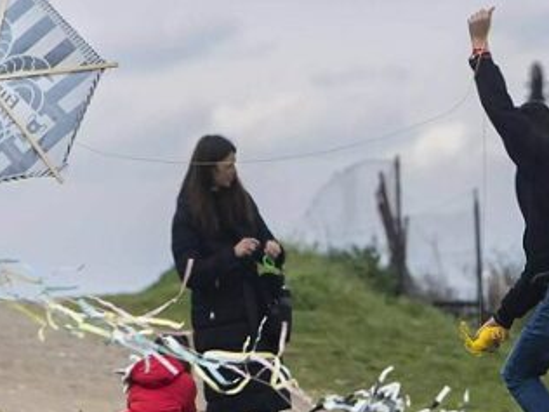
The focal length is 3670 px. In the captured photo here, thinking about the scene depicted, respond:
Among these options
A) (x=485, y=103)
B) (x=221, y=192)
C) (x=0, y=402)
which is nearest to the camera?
(x=485, y=103)

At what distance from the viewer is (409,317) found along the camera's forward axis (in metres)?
49.4

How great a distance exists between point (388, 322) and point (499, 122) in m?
29.9

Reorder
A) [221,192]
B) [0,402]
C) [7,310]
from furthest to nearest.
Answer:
[7,310] > [0,402] > [221,192]

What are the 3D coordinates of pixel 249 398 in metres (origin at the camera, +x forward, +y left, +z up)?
(20.49, 0.14, -1.08)

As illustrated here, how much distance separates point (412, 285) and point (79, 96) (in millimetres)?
36835

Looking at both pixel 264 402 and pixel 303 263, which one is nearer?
pixel 264 402

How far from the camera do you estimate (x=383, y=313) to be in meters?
48.0

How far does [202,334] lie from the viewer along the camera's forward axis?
20.4m

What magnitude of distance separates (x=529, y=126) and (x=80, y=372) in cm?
2156

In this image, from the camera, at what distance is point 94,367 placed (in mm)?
39075

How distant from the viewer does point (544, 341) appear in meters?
16.8

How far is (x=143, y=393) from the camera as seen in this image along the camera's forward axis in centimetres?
2173

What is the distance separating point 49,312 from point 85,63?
2.70 m

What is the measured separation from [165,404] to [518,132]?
529cm

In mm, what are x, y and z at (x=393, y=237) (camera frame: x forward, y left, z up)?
(54635, -1772, -466)

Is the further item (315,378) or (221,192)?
(315,378)

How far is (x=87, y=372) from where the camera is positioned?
126ft

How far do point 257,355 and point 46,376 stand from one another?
68.9 feet

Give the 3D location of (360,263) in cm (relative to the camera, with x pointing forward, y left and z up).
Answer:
(5370, -126, -84)

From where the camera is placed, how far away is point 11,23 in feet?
59.6

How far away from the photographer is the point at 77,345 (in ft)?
136

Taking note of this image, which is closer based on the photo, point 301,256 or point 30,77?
point 30,77
